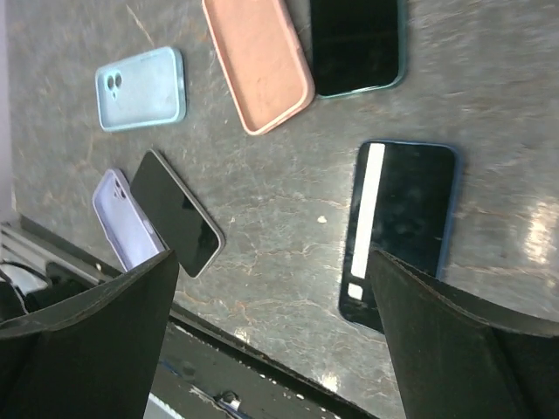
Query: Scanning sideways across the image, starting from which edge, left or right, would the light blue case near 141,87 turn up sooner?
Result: Left.
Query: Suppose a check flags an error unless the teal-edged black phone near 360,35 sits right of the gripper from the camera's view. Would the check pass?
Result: Yes.
